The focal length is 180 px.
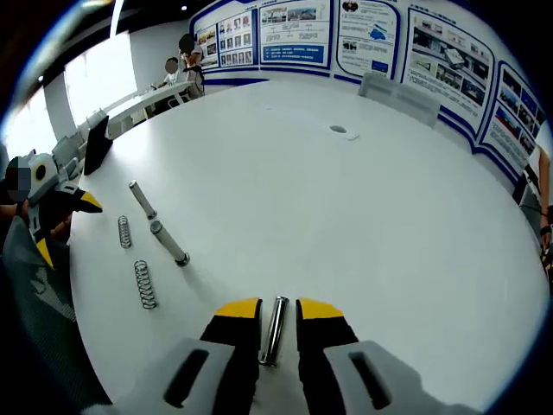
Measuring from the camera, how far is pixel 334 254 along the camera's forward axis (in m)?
0.171

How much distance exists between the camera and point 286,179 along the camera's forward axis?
0.245m

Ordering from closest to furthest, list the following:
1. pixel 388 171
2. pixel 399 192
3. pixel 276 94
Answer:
pixel 399 192, pixel 388 171, pixel 276 94

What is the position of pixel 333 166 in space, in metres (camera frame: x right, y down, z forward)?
(0.084, -0.073, 0.269)

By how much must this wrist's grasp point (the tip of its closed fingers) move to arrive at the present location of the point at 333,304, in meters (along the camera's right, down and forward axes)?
(0.043, 0.016, 0.013)

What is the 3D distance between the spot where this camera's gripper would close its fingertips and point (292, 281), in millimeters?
30

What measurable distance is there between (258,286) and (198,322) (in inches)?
2.53

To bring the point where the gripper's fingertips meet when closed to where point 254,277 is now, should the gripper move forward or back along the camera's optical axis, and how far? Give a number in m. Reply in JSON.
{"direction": "forward", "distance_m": 0.031}

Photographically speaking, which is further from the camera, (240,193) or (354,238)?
(240,193)

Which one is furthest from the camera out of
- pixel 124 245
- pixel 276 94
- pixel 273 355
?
pixel 276 94

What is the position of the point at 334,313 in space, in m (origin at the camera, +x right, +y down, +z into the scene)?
(0.030, 0.053, 0.084)

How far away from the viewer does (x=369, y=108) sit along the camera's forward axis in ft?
1.797

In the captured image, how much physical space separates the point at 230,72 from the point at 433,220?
12.107ft

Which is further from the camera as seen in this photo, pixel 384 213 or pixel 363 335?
pixel 384 213

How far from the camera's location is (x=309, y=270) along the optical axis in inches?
6.34

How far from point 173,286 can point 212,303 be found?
0.150ft

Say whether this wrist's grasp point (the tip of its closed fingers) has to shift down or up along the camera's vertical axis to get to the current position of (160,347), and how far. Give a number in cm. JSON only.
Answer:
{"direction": "down", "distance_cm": 5.7}

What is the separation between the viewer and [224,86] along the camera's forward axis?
2894mm

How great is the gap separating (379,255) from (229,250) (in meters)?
0.155

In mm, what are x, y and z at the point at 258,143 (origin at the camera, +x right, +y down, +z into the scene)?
(-38, -130, 317)

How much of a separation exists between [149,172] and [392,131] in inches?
23.39

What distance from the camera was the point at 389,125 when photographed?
0.438 metres

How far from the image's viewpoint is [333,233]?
187 millimetres

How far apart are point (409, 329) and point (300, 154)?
0.941ft

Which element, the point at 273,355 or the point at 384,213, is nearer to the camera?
the point at 273,355

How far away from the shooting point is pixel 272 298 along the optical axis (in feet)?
0.470

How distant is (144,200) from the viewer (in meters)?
0.181
